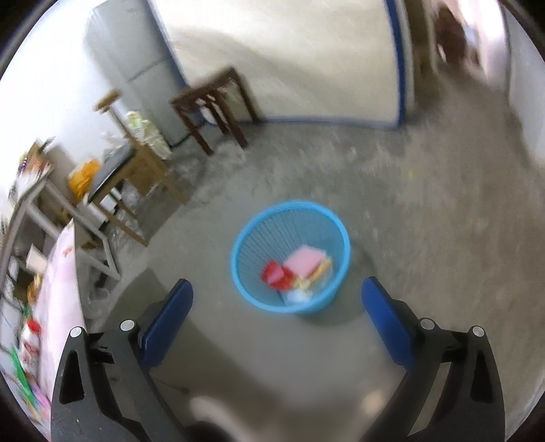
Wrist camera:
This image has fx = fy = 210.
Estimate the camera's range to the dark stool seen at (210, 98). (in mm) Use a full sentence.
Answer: The dark stool seen at (210, 98) has a depth from the camera of 891 millimeters.
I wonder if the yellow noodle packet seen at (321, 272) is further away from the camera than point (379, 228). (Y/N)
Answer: N.
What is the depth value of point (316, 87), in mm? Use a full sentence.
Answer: In camera coordinates, point (316, 87) has a depth of 866 millimeters.
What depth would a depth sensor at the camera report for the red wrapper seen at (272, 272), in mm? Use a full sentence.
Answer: Looking through the camera, the red wrapper seen at (272, 272) is about 488 millimeters away.
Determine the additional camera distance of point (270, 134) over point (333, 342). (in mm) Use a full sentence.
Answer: Taking point (333, 342) as the reference, point (270, 134) is farther away by 661 millimeters.
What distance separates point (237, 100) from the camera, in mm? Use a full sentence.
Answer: The distance between the camera and point (237, 100) comes out to 1152 millimeters.
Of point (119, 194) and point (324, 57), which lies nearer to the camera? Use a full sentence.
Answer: From the camera's viewpoint, the closer of point (119, 194) and point (324, 57) is point (324, 57).
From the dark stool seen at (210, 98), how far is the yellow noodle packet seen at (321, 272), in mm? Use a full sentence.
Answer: The actual distance between the dark stool seen at (210, 98) and the yellow noodle packet seen at (321, 272) is close to 971 millimeters.
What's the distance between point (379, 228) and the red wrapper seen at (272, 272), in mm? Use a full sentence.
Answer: distance from point (379, 228) to the red wrapper seen at (272, 272) is roughly 353 millimeters
